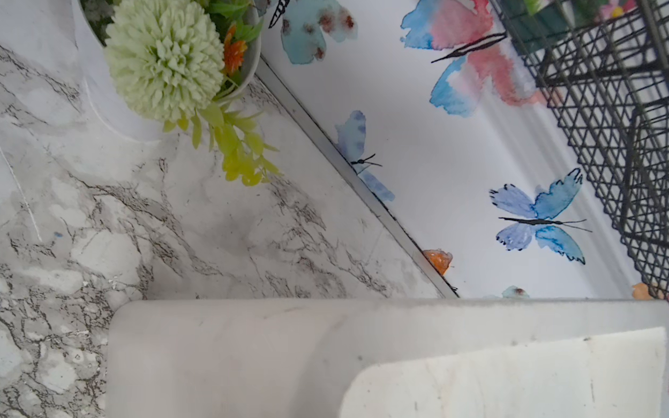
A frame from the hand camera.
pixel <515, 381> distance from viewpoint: 217 millimetres
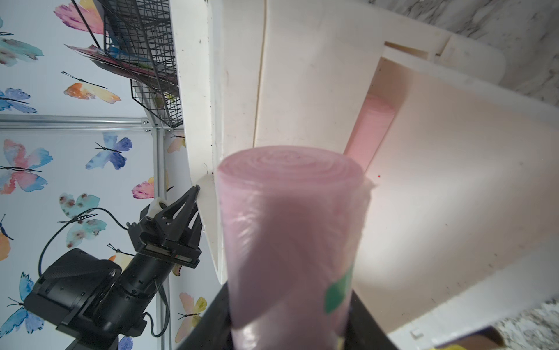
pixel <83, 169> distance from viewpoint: 591 millimetres
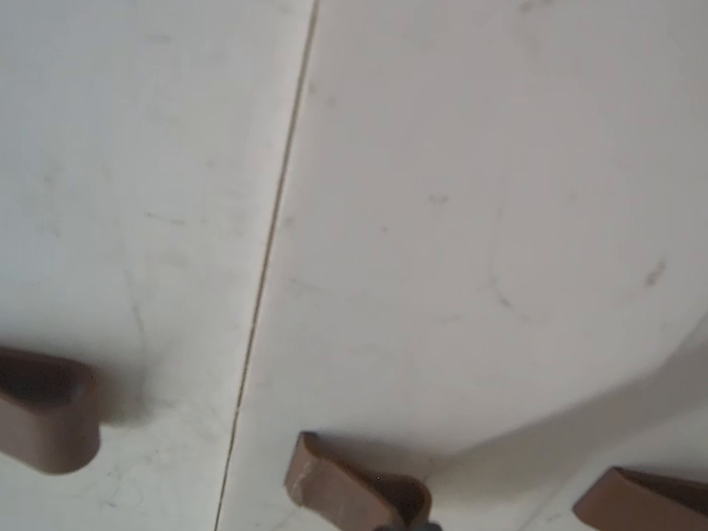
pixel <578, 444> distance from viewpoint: 108 millimetres
